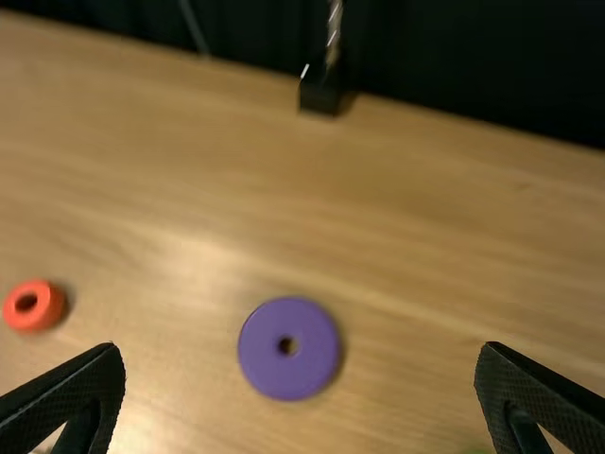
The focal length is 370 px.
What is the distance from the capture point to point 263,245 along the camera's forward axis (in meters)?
0.343

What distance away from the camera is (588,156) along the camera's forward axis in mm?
389

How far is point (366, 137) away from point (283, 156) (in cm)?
9.5

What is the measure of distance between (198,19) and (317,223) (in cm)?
36.6

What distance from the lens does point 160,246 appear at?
34.5 centimetres

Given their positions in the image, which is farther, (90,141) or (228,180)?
(90,141)

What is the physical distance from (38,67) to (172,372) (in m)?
0.447

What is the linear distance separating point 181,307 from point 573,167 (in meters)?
0.419

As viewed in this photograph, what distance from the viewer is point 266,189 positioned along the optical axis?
0.374m

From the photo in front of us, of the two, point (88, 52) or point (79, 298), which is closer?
point (79, 298)

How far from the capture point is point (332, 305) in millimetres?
314

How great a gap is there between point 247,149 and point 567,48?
0.365 metres

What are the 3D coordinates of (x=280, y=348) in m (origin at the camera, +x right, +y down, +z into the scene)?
(-0.012, 0.092, 0.281)

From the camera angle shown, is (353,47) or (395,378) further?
(353,47)

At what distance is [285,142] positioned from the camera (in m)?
0.405

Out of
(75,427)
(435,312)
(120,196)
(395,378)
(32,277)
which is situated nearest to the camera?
(75,427)

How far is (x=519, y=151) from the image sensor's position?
39.4cm

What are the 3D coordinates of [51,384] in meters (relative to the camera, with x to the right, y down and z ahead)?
(-0.047, 0.030, 0.070)

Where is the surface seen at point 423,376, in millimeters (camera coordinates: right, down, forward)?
(99, 116, 285)

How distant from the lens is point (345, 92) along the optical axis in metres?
0.440

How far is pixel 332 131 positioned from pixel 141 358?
295 millimetres

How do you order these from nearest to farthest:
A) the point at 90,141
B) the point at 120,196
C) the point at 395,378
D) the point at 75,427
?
the point at 75,427 < the point at 395,378 < the point at 120,196 < the point at 90,141

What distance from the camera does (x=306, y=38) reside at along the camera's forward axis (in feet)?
1.568
